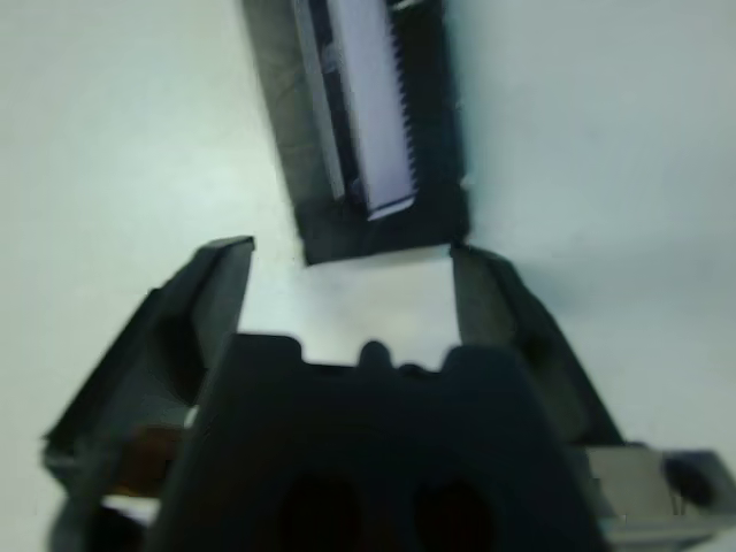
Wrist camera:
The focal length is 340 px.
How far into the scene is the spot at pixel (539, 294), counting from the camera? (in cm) 13.8
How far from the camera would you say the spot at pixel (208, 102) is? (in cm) 15.0
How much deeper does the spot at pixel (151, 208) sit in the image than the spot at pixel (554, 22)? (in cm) 3.6
